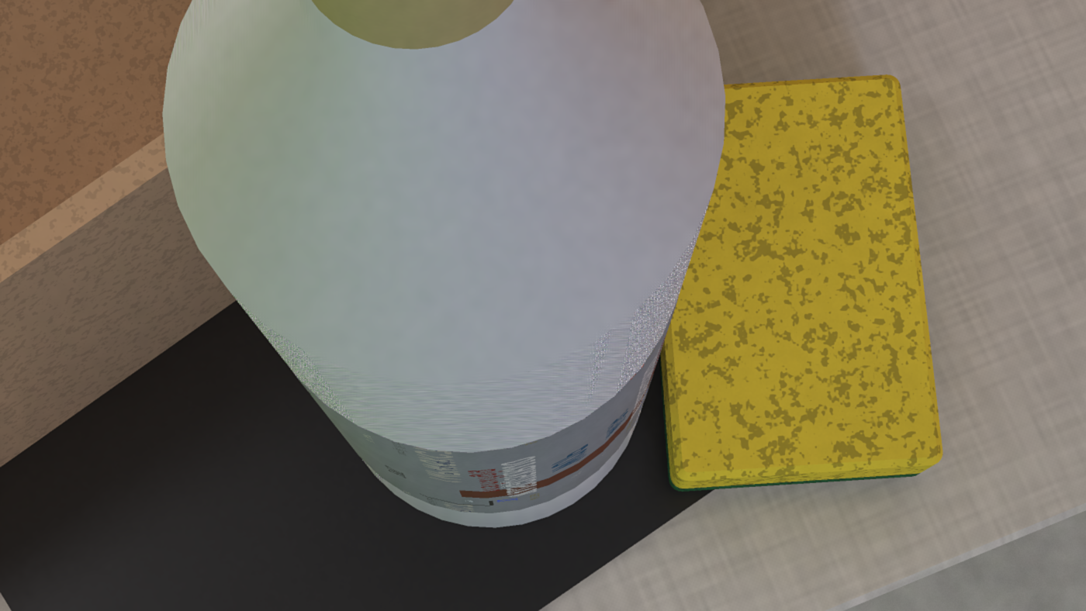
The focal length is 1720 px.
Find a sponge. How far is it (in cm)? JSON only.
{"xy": [804, 298], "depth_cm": 47.3}
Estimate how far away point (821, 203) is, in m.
0.48
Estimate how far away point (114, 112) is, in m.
0.51
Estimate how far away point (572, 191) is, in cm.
23.8
